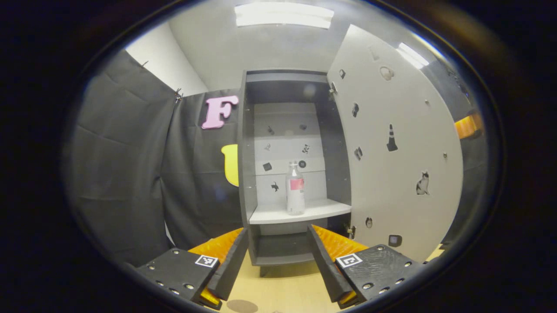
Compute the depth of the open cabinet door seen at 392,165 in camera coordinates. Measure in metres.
Maybe 0.225 m.
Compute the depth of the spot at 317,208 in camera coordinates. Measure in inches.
Roughly 19.6 in from the viewpoint.
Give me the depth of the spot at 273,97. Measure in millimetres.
Roughly 699 mm.
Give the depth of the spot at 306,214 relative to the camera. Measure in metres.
It's 0.431 m away.
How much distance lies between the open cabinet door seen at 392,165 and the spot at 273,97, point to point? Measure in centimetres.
Around 67.6 cm, point to point.
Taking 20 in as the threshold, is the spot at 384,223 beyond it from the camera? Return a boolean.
false
